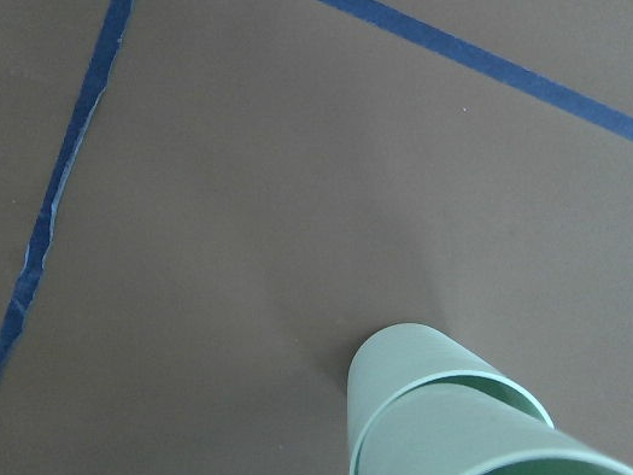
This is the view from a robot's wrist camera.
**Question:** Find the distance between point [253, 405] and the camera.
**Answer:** About 27 cm from the camera.

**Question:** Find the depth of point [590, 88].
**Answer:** Its depth is about 26 cm.

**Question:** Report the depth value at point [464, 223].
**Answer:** Maybe 27 cm.

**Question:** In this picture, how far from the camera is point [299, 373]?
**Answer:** The camera is 27 cm from point [299, 373].

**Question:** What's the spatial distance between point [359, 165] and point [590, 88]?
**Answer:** They're about 11 cm apart.

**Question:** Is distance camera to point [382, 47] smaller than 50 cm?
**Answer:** Yes.

